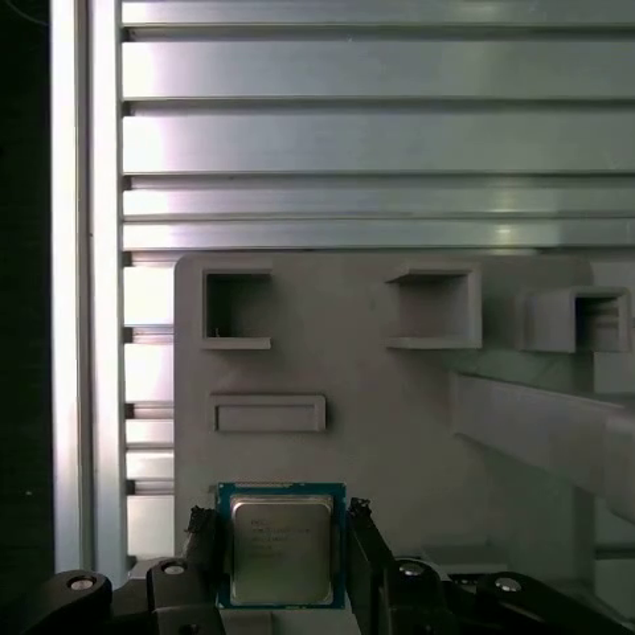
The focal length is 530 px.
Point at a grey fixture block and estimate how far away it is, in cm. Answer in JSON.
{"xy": [434, 294], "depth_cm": 26.8}
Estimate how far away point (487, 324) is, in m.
0.270
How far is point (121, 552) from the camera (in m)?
0.274
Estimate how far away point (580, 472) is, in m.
0.169
